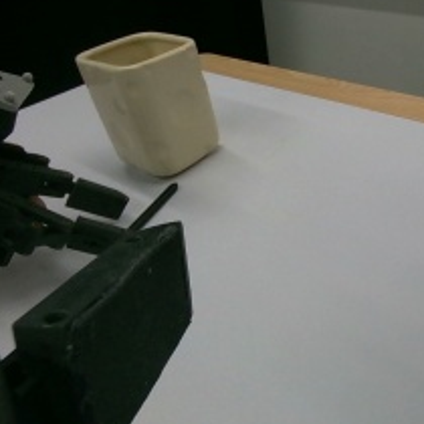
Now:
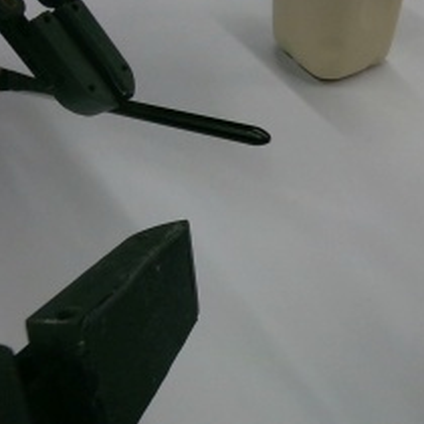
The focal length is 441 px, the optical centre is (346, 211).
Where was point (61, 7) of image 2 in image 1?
moved
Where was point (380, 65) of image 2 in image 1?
[217, 150]
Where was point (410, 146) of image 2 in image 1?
[244, 204]
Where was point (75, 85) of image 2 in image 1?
moved
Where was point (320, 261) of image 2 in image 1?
hidden
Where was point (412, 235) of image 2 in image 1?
[246, 270]
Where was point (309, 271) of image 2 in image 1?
hidden
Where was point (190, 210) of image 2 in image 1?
hidden
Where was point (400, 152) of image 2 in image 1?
[235, 211]
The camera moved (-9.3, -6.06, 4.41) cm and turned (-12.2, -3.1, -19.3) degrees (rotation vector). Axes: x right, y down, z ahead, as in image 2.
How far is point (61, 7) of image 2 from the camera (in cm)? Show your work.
In image 1: it moved, so can't triangulate
Estimated depth ~ 16.7 cm
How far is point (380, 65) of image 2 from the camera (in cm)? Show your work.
In image 1: (217, 150)
Lens distortion: small
Without the rotation = (217, 150) rotated by (12.2, 3.1, 19.3) degrees = (280, 15)
Parallax in x = 280 - 380 = -100 px
Pixels from centre = 280 - 346 = -66 px
Depth = (focal length * move right - pixels from centre * move ahead) / parallax = (441 * (-9.3) - (-66) * 4.41) / (-100) = (-4101.3 - (-291.06)) / (-100) = -3810.24 / (-100) = 38.1 cm
